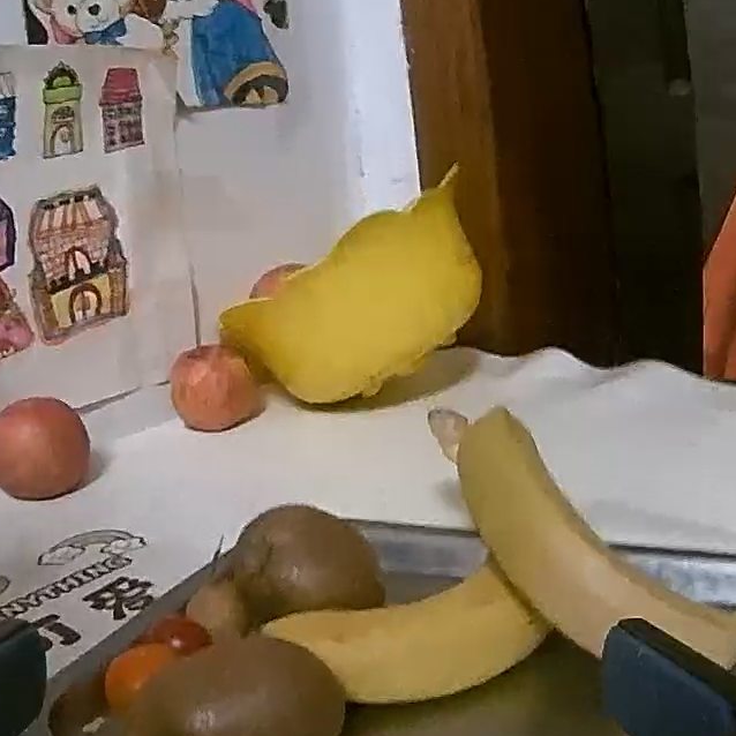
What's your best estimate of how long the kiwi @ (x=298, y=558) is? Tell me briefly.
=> close to 60 mm
